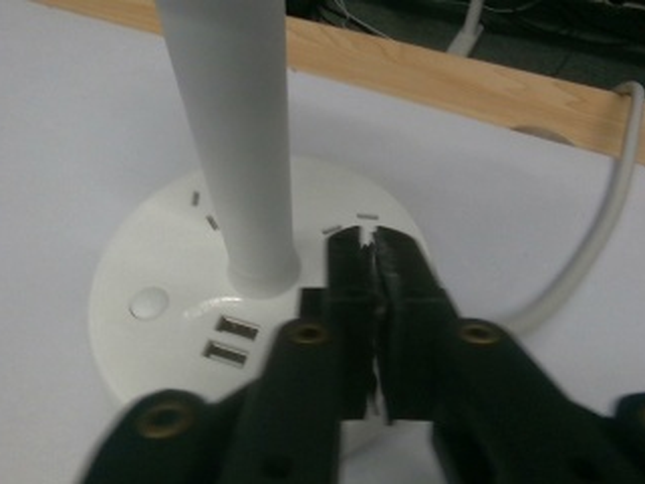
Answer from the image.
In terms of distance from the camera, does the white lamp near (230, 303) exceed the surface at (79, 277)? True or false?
false

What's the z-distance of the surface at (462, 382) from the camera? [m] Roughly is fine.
approx. 0.06 m

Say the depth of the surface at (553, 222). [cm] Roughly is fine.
approx. 20 cm

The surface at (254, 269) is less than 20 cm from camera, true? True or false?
true

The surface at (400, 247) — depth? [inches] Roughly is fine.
approx. 4 in

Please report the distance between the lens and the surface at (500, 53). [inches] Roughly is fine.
approx. 63 in

